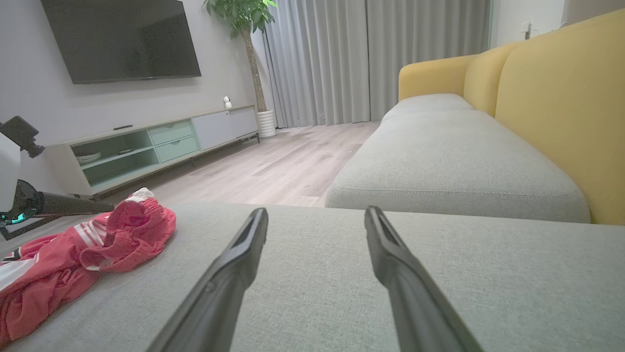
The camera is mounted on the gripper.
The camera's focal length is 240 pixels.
camera-to-point column 183, row 153 distance ... 220 centimeters
distance camera to the TV console located at column 146, row 142 ... 193 centimeters
range to the garment located at column 122, row 229 ... 35 centimeters
point column 109, row 290 camera range ... 31 centimeters
depth reading for point column 267, row 281 ... 27 centimeters
depth at point column 447, row 99 ... 189 centimeters
point column 536, row 267 depth (from camera) ... 24 centimeters
depth offset point column 417, row 54 relative to point column 504, row 330 ... 289 centimeters
